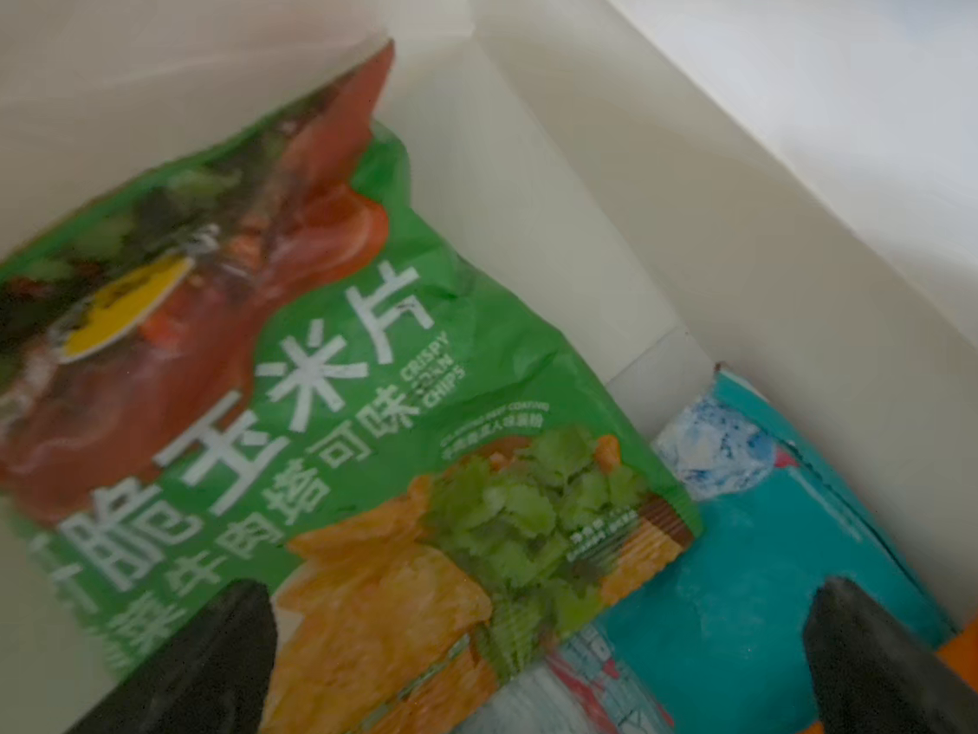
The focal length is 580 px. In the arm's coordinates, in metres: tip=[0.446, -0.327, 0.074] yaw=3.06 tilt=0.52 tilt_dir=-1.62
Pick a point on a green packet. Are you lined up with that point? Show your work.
Green packet: pixel (236, 383)
Where the gripper would land: (543, 533)
Gap right in the image ≈ -0.051 m
Gap up in the image ≈ 0.035 m
Image right, in the arm's axes = (cos(yaw), sin(yaw)) = (cos(3.06), sin(3.06)) = (-0.997, 0.082)
Image up, in the arm's axes = (-sin(yaw), cos(yaw)) = (-0.082, -0.997)
Move = gap right * image right + gap up * image up = -0.051 * (-0.997, 0.082) + 0.035 * (-0.082, -0.997) = (0.048, -0.039) m
Target = tip + move = (0.446, -0.327) + (0.048, -0.039) = (0.494, -0.366) m
Length of the move = sqrt(0.048^2 + (-0.039)^2) = 0.062 m
Lined up (within 0.02 m)? 0.062 >= 0.02, so no
